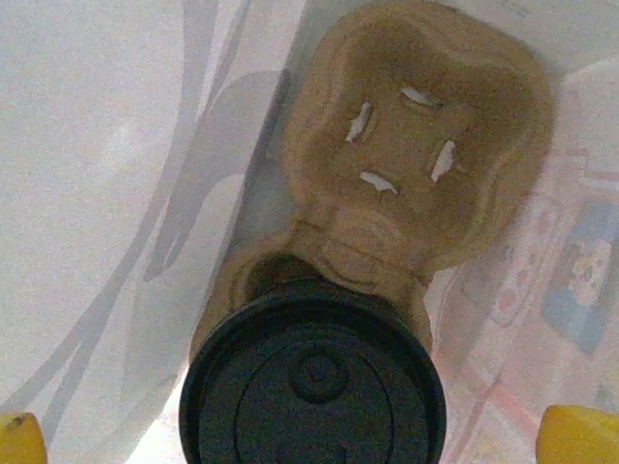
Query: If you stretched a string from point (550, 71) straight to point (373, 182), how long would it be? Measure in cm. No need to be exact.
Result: The distance is about 9 cm.
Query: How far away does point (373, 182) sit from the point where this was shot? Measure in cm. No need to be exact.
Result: Its depth is about 26 cm.
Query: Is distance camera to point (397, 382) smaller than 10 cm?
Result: no
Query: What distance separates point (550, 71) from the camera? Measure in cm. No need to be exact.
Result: Depth: 22 cm.
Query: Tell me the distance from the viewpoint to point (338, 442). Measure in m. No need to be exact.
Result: Depth: 0.16 m.
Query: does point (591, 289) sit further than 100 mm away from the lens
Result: yes
